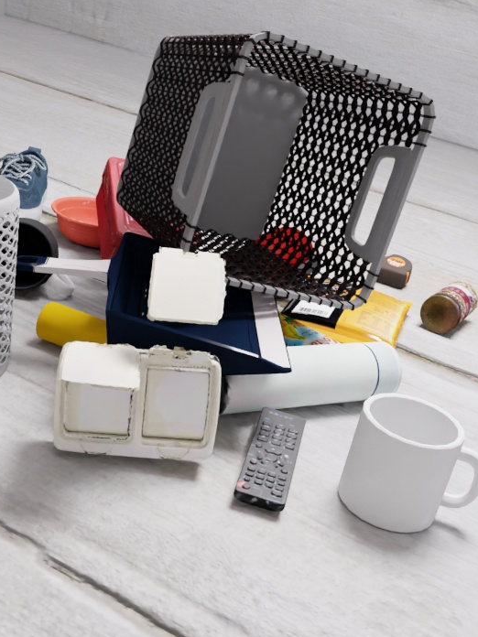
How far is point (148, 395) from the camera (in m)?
0.64
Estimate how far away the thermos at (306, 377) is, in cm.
90.3
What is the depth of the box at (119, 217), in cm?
115.6
